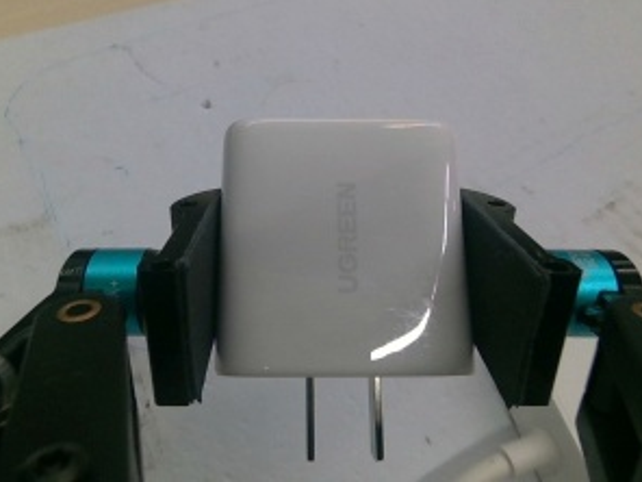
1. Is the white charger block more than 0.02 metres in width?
Yes.
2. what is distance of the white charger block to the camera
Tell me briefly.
I'd estimate 0.090 metres.
